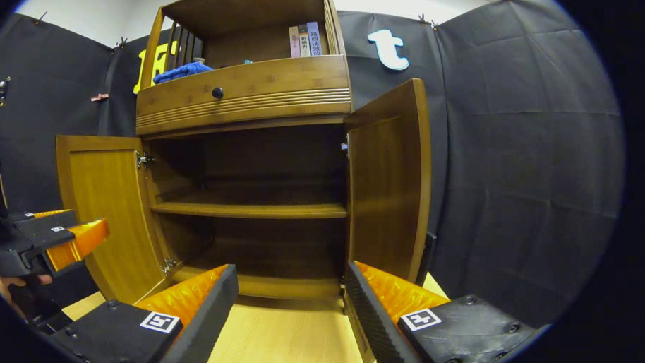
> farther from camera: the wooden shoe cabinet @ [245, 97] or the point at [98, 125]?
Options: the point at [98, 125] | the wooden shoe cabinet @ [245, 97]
the point at [98, 125]
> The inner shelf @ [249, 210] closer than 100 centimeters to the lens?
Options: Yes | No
Yes
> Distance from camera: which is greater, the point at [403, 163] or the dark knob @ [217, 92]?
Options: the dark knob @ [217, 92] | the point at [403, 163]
the dark knob @ [217, 92]
